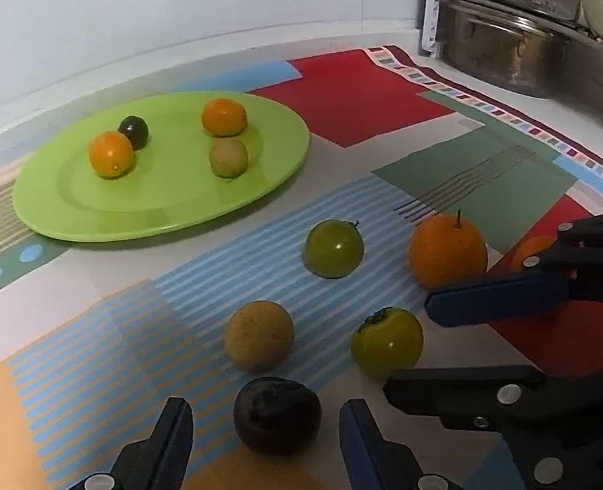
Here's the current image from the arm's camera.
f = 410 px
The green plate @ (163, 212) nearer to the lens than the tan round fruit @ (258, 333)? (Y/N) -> N
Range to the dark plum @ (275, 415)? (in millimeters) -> Roughly 121 mm
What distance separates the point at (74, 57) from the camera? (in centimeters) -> Roughly 30.4 cm
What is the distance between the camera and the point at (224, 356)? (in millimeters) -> Roughly 163 mm
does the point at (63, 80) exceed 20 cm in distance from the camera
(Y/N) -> Y
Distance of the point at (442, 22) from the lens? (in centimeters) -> Roughly 54.9 cm
